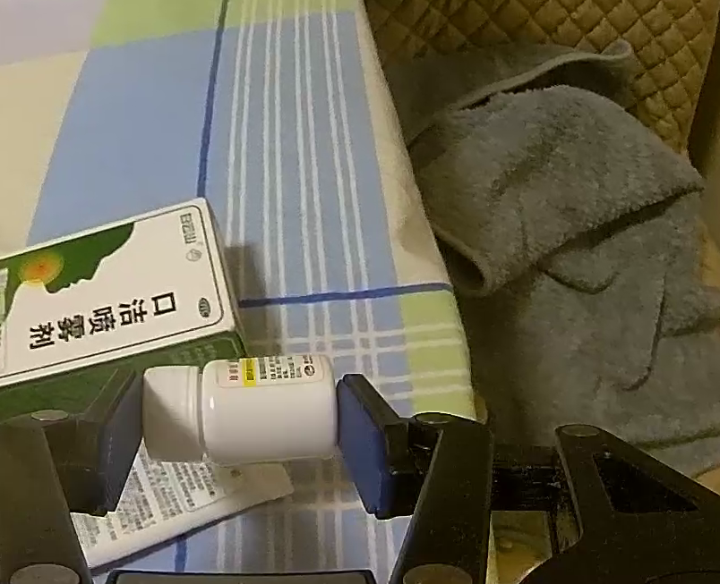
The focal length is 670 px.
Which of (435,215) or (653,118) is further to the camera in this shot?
(653,118)

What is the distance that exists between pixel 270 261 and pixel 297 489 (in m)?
0.088

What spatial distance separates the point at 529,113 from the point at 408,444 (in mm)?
451

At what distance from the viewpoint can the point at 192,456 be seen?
5.25 inches

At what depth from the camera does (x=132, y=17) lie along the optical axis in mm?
344

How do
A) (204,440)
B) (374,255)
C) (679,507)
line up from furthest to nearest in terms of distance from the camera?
(374,255) → (204,440) → (679,507)

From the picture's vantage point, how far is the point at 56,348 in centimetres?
19.3

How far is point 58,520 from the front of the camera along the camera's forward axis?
0.066 metres

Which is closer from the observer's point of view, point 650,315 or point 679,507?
point 679,507

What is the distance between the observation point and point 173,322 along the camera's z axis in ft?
0.649

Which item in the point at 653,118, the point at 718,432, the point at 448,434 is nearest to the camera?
the point at 448,434

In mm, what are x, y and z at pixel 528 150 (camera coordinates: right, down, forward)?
(132, -105, 497)

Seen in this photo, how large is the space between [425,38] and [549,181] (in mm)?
184

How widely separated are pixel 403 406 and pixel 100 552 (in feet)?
0.341

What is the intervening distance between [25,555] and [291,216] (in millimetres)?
207

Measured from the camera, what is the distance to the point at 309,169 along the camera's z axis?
271mm

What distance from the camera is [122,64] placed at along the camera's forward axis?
1.047 ft

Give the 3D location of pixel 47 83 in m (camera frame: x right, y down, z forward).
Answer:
(-0.164, -0.110, 0.315)

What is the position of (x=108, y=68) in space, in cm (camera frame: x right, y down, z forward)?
(-13.0, -11.7, 31.9)

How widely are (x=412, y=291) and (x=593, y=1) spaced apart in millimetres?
471

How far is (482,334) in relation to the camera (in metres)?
0.511

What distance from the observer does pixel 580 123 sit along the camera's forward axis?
1.672 feet

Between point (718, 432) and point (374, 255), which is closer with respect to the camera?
point (374, 255)
